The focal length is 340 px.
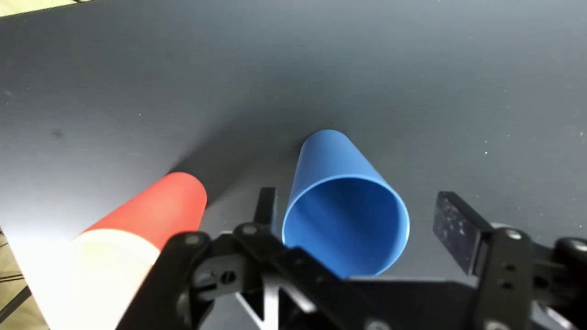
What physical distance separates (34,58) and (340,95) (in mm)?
316

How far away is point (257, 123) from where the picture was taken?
1.193 ft

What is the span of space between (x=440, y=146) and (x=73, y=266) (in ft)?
1.171

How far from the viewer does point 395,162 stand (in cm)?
37.8

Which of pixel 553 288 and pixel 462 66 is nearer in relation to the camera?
pixel 553 288

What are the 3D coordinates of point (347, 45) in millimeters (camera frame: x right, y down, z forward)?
(52, -122, 338)

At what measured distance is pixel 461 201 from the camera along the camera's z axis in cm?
14.8

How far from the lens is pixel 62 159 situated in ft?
1.243

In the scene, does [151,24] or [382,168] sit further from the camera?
[382,168]

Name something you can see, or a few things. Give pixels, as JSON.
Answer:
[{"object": "blue cup", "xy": [328, 154]}]

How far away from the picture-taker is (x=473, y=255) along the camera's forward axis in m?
0.130

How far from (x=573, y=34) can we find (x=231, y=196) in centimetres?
39.1

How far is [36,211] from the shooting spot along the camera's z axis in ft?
1.315

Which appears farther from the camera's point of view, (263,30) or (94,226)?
(263,30)

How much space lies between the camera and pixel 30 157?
0.379 m

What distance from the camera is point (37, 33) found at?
33.7cm

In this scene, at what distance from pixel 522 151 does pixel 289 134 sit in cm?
25.9

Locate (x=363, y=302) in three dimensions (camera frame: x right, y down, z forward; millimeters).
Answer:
(15, 31, 76)
